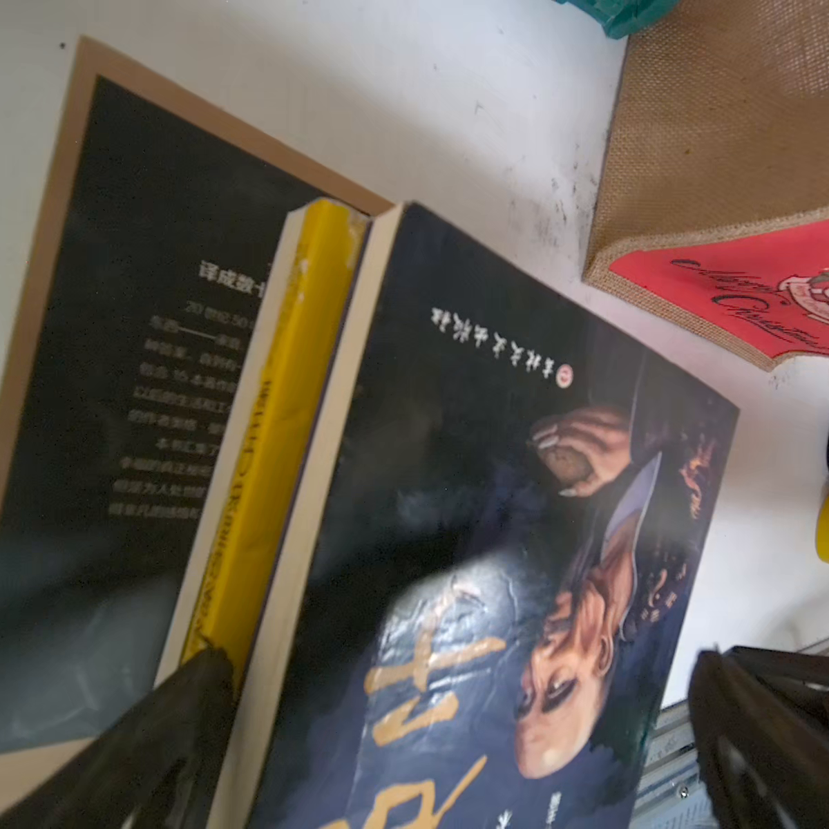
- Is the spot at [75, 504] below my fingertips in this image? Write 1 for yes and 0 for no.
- 0.
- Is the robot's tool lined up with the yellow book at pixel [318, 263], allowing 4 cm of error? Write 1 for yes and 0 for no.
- 0
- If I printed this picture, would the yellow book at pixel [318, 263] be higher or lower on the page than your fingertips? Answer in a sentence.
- In the picture, the yellow book at pixel [318, 263] appears higher than the fingertips.
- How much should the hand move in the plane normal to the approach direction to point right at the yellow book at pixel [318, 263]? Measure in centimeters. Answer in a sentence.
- Move the gripper 3.1 cm left and 7.0 cm up.
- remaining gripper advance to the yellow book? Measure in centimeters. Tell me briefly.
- Close to 3.9 cm.
